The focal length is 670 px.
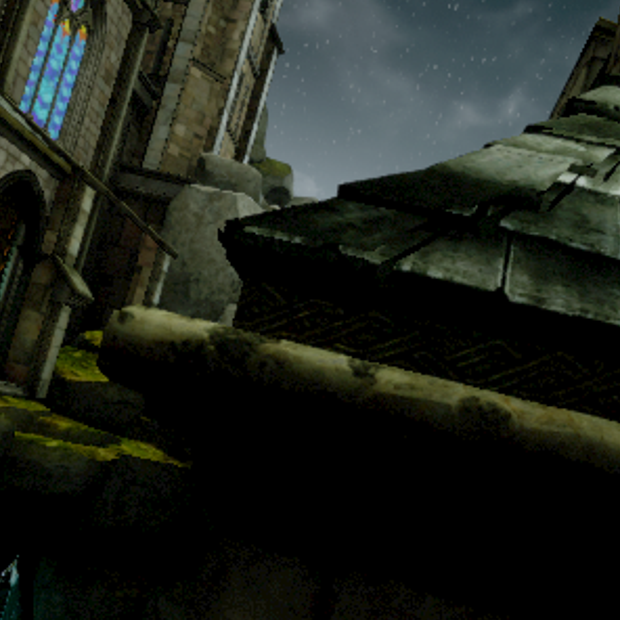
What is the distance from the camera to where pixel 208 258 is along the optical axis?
24.6 m

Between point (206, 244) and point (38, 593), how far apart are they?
13411 mm

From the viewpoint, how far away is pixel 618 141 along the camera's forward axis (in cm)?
236

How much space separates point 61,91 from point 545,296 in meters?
25.4

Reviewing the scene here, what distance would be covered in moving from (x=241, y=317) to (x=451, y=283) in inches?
20.3

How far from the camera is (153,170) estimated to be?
26.3 meters

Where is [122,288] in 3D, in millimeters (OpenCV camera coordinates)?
(-7019, -688, 25670)

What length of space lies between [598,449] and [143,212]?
26.1 metres

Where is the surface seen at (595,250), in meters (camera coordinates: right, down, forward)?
(0.78, -0.15, 1.81)

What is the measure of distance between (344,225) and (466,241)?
0.34 metres

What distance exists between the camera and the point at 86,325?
25.5 m

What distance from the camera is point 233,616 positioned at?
1.50 m

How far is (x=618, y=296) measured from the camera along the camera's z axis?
1.62m

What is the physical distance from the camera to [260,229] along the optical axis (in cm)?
169

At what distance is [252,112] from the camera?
32.5 meters

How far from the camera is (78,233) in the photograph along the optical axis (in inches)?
674

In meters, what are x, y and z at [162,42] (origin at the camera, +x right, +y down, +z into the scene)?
(-5.85, -10.48, 28.25)
